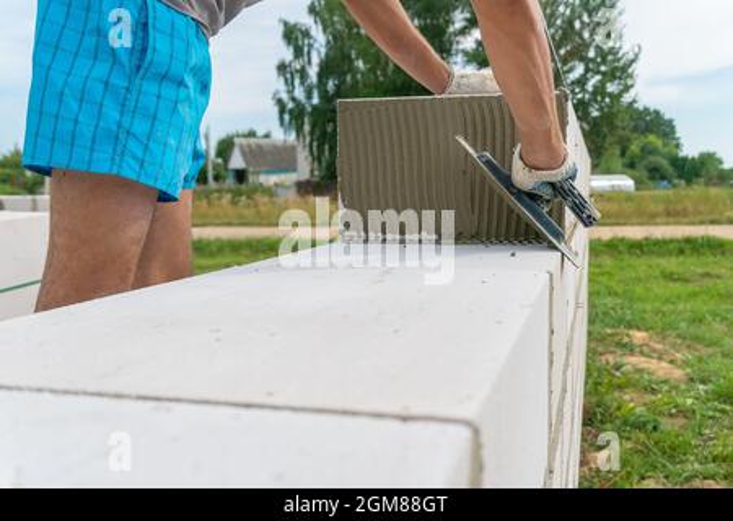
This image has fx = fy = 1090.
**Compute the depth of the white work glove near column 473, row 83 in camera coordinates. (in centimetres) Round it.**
about 201cm

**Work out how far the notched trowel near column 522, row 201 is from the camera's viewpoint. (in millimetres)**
about 1818mm

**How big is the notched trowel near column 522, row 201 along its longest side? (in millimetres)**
about 297mm

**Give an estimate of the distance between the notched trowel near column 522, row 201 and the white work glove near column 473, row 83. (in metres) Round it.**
about 0.30m

